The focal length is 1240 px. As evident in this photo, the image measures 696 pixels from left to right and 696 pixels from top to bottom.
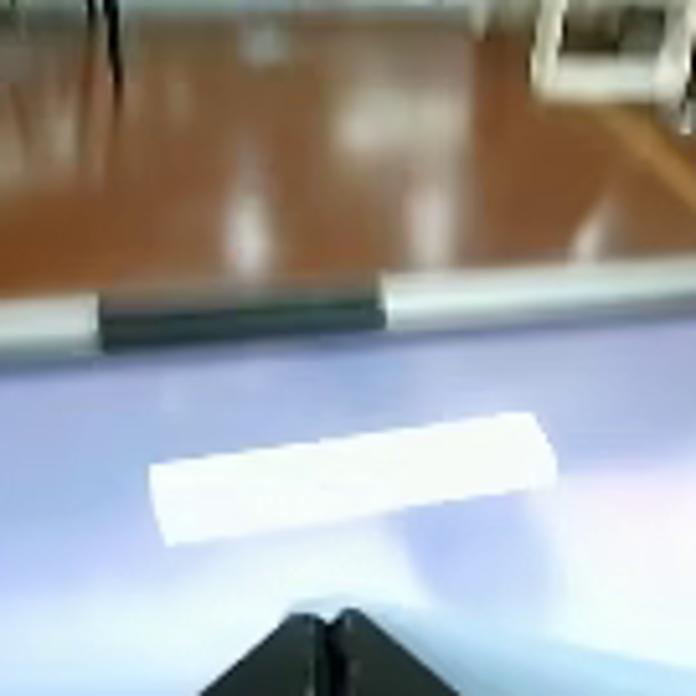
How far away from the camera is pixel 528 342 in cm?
123.6

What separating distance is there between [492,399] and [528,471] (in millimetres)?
103

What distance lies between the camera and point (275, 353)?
3.852ft

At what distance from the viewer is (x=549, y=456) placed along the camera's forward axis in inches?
43.17

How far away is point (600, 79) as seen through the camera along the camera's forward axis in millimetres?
3336

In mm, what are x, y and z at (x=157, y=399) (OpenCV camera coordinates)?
(-169, 46, 1094)

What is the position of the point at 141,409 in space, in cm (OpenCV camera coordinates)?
(-18.1, 5.4, 107.9)

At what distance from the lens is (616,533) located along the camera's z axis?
1020 mm

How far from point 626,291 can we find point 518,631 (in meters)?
0.503

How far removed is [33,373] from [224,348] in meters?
0.181

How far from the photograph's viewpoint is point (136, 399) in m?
1.090

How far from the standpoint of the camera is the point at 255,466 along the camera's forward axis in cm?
103.6

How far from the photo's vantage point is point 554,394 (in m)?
1.173

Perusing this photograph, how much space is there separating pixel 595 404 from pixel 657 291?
0.698 feet

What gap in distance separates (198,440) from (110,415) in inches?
3.20

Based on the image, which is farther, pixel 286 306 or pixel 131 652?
pixel 286 306

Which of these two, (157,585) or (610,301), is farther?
(610,301)

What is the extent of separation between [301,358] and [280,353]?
0.021 meters

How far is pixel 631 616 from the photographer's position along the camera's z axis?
3.106ft

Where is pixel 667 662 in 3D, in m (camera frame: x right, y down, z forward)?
(0.236, 0.233, 0.915)
